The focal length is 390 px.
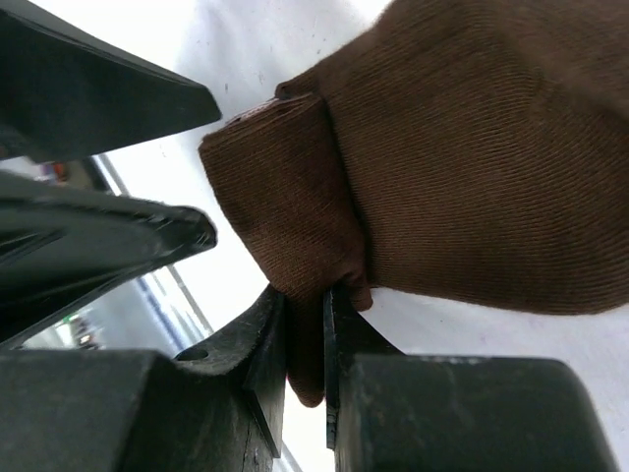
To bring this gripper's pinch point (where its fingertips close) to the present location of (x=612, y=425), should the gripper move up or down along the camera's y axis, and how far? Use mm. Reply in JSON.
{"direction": "down", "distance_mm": 34}

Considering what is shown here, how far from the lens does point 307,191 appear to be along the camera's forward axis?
0.114 meters

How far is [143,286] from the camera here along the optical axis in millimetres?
350

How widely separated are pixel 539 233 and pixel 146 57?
0.195m

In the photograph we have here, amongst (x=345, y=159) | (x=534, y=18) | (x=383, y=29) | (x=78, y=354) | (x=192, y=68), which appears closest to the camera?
(x=78, y=354)

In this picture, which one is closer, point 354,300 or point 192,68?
point 354,300

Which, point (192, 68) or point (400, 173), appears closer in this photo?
point (400, 173)

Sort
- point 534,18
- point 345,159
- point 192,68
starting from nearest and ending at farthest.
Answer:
1. point 534,18
2. point 345,159
3. point 192,68

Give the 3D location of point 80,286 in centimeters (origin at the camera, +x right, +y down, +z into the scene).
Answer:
(-6.7, 1.4, 10.5)

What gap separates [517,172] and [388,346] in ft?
0.162

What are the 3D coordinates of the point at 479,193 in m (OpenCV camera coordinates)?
(0.039, -0.010, 0.096)

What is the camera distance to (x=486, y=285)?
0.104 meters

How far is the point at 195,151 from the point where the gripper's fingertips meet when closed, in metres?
0.097

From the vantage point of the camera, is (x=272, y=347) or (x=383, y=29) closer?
(x=272, y=347)

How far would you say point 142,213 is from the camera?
0.306ft

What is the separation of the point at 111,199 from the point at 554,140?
10.0 centimetres

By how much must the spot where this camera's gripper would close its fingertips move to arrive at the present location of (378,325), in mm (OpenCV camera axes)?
(28, 18, 5)

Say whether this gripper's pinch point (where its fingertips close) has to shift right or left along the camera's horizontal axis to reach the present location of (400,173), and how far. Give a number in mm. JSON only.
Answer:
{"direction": "right", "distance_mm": 28}

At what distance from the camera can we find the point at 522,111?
0.273 ft

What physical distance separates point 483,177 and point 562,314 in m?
0.038

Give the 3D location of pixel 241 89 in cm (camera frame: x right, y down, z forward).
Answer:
(-3.2, -5.7, 15.4)

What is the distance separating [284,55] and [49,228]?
0.089m

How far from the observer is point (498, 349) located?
12.0 centimetres

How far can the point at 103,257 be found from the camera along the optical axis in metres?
0.099

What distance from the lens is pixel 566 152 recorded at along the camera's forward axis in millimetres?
80

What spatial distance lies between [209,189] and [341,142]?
0.348 ft

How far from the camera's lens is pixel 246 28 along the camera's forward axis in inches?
5.43
